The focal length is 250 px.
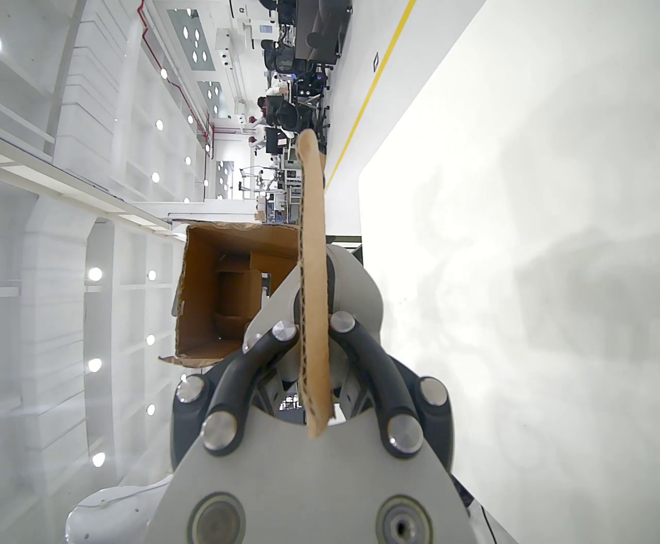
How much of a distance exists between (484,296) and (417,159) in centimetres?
25.1

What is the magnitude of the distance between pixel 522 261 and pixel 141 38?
20.917 ft

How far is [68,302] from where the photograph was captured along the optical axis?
3.44m

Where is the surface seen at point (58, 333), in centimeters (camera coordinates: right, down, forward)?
(-369.4, 98.5, 328.3)

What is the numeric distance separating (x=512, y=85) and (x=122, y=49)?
594.1 centimetres

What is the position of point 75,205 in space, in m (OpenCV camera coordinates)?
(-3.581, -0.866, 3.450)

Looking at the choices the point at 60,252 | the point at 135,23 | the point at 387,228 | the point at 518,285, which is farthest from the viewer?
the point at 135,23

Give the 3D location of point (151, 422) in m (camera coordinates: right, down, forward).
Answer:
(-3.270, 3.115, 4.634)

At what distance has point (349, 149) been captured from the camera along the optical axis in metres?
2.84

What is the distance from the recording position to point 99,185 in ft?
11.54

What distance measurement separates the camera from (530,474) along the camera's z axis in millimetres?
217

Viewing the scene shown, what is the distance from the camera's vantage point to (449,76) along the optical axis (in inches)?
12.24

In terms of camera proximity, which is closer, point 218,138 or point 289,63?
point 289,63

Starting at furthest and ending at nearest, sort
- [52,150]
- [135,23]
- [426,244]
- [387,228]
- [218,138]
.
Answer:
[218,138] → [135,23] → [52,150] → [387,228] → [426,244]

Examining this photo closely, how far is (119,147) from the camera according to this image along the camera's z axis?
378.4 centimetres

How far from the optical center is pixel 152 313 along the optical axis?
5022mm

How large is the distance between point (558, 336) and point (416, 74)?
1.77 metres

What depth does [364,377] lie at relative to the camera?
7.1cm

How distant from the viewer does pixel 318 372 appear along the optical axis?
7.6 cm

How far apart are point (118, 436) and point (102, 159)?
177.93 inches

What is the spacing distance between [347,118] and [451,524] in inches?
132.43

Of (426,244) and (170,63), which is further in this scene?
(170,63)

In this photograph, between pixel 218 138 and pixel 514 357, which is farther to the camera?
pixel 218 138
